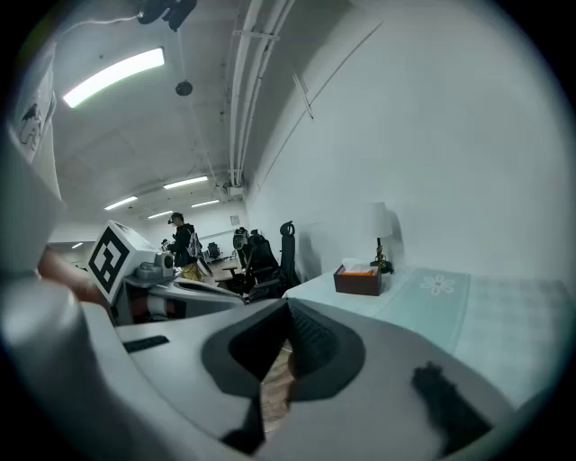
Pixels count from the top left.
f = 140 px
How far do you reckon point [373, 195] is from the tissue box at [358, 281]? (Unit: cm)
roughly 53.9 centimetres

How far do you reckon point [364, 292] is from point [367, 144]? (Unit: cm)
roughly 82.5 centimetres

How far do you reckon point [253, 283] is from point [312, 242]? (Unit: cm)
roughly 96.7 centimetres

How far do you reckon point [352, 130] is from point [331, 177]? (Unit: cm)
roughly 40.0 centimetres

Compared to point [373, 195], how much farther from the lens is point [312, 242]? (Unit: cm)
roughly 79.0 centimetres

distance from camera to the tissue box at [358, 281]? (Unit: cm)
roughly 53.3 centimetres

